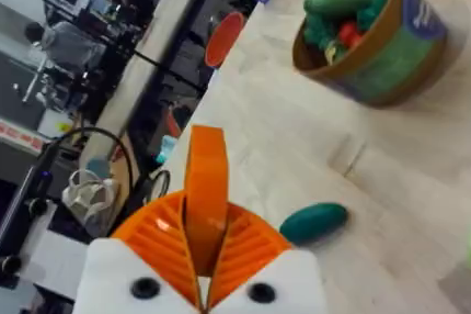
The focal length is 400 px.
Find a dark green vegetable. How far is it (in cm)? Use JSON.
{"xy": [314, 220], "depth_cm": 43.4}
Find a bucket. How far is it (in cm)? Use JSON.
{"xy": [372, 36], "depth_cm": 37.1}
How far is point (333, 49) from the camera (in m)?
0.443
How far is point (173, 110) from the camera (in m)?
1.153
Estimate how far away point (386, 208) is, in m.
0.394
